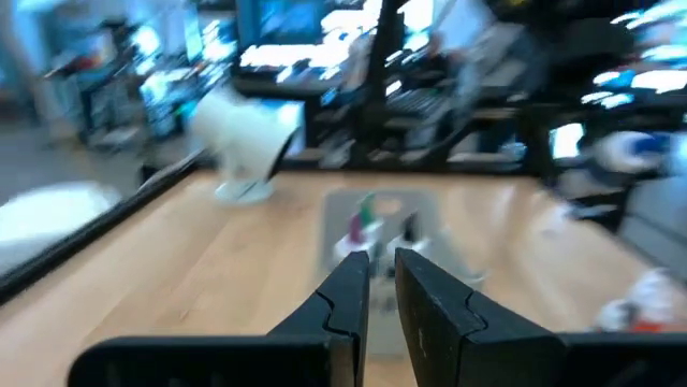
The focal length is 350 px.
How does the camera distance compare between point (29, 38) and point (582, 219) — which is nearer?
point (582, 219)

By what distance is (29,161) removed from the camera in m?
3.35

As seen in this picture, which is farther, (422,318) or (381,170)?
(381,170)

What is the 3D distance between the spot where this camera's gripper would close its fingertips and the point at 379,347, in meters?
0.22

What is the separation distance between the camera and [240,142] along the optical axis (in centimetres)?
55.5

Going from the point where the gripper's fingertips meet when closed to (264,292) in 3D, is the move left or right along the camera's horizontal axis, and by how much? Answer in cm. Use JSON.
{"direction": "left", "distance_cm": 9.9}

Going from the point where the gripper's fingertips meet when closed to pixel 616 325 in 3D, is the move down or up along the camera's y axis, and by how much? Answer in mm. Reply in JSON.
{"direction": "down", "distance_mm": 88}

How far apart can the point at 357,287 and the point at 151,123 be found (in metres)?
4.29

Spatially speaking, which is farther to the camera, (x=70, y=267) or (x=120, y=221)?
(x=120, y=221)

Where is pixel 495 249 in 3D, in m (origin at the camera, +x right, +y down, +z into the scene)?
(0.201, 0.070, 0.468)

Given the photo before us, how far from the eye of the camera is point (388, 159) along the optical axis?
2.562 ft

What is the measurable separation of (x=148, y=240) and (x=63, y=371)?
0.22 meters

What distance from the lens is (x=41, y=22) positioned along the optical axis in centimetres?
332.7

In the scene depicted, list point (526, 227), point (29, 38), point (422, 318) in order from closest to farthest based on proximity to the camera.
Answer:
1. point (422, 318)
2. point (526, 227)
3. point (29, 38)

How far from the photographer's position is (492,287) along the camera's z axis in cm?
38.9

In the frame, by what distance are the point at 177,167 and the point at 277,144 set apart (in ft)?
0.88

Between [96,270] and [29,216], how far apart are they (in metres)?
0.95

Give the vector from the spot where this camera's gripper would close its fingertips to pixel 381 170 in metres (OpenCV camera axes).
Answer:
(0.068, -0.080, 0.665)

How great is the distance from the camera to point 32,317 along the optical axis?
0.34 meters

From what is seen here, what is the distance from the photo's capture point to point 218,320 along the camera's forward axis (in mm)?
341

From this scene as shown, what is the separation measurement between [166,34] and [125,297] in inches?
153.87

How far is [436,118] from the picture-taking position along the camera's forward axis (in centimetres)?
94.9

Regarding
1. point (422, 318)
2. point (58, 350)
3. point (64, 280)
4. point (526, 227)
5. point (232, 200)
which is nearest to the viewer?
point (422, 318)

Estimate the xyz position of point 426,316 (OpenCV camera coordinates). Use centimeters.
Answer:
(1.8, 2.6, 7.8)

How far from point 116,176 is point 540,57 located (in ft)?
11.20

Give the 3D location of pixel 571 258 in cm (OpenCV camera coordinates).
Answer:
(29.1, 7.8, 44.6)

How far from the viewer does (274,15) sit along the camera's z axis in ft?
4.12
